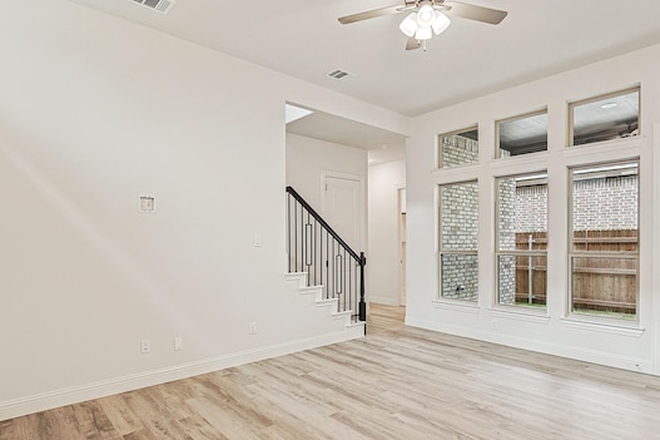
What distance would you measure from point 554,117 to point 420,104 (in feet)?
5.62

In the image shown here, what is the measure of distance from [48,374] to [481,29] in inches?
181

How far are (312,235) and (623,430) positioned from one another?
4.44 m

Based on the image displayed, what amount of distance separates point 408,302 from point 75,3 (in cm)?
518

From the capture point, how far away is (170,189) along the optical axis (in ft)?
12.1

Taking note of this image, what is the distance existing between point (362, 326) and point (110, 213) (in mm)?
3349

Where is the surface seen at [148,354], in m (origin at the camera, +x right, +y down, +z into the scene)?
(-1.63, 1.21, 3.48)

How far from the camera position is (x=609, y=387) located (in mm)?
3257

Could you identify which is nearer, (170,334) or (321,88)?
(170,334)

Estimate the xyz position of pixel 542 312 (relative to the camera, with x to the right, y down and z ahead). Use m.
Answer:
(2.52, 1.10, 4.43)

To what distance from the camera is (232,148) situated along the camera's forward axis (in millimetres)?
4136

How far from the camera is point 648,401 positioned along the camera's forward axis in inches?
116

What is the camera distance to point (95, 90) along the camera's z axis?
10.9ft

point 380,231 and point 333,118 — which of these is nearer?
point 333,118

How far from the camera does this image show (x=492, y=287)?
492cm

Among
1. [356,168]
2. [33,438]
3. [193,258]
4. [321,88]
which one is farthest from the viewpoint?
[356,168]

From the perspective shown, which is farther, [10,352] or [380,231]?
[380,231]

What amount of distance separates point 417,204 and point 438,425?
3.70 m

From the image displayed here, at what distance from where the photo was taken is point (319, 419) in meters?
2.74

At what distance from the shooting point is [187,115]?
12.6ft

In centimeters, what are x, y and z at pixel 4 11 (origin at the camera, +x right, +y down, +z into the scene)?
(-239, -152, 299)

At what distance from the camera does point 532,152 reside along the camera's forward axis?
15.3 feet

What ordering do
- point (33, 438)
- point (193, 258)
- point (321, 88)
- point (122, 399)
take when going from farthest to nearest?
1. point (321, 88)
2. point (193, 258)
3. point (122, 399)
4. point (33, 438)
